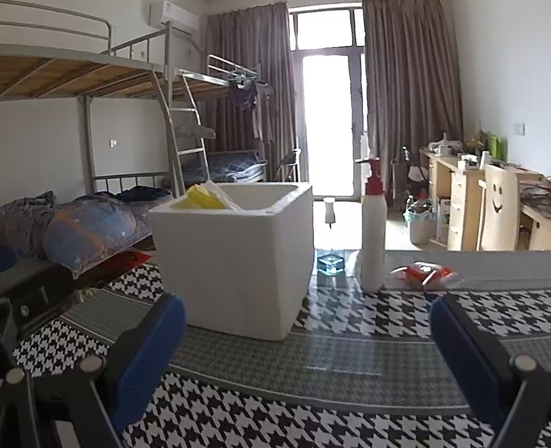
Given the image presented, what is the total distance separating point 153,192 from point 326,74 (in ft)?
8.92

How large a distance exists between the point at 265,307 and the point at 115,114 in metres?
2.90

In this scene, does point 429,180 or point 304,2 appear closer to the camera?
point 429,180

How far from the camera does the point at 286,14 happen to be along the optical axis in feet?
10.89

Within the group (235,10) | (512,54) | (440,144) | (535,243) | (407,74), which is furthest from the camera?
(235,10)

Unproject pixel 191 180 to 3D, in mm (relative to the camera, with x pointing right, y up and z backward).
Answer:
(-851, 434, -3080)

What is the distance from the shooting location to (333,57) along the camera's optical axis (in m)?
3.50

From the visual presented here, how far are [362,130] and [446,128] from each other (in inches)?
41.12

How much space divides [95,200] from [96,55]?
75.7 cm

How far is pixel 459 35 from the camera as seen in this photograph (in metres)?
2.63

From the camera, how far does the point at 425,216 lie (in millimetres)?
2334

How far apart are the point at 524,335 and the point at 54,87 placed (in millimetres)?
2405

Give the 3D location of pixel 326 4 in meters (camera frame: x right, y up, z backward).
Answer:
(0.575, 2.743, -3.194)

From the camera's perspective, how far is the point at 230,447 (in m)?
0.21

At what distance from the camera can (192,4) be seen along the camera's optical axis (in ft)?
10.94

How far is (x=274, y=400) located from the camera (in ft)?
0.86

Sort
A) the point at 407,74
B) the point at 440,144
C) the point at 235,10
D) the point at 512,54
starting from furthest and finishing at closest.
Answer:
the point at 235,10 > the point at 407,74 > the point at 440,144 > the point at 512,54

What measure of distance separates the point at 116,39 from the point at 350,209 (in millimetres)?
3157

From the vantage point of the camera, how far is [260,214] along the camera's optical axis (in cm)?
30.7

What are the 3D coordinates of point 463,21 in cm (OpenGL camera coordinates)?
(197.5, 218.1, -238.2)

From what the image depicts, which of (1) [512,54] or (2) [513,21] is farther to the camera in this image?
(1) [512,54]

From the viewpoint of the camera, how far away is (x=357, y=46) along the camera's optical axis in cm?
335.1
